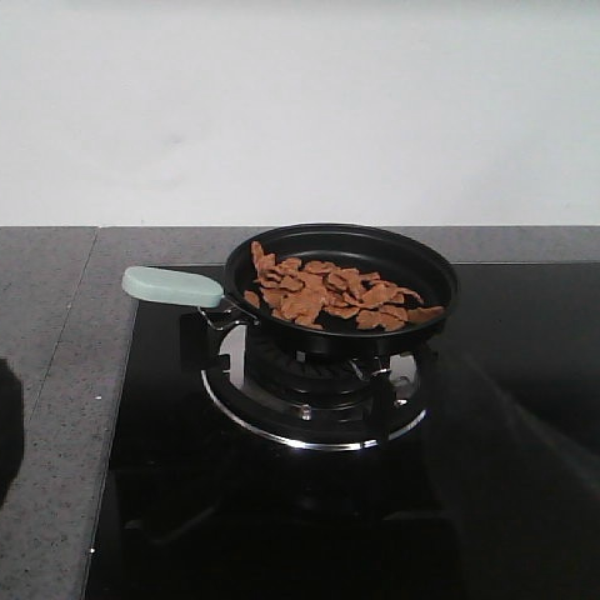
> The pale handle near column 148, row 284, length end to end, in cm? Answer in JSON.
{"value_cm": 6.2}
